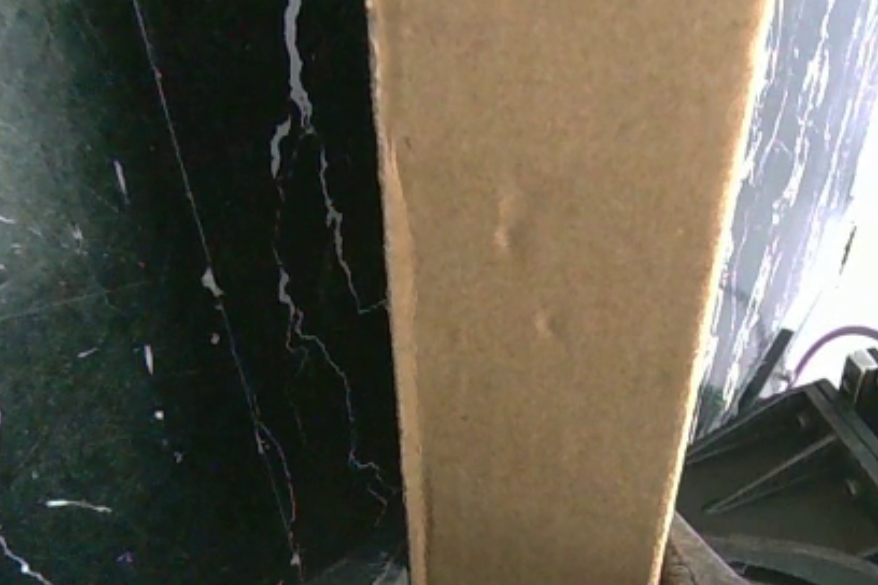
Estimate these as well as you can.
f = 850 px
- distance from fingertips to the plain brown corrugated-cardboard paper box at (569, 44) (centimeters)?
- Estimated at 9.4 cm.
